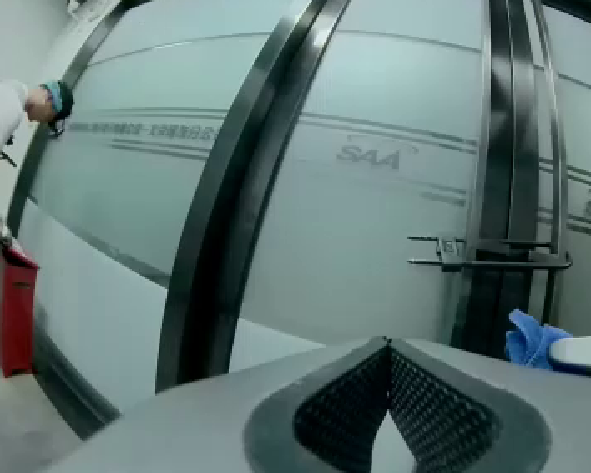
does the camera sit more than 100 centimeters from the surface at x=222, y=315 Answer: No
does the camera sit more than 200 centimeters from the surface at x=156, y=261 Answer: No
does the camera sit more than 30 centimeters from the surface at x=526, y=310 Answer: Yes
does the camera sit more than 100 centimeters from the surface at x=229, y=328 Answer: No
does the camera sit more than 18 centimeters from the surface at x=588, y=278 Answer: Yes
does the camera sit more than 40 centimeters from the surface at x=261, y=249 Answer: Yes
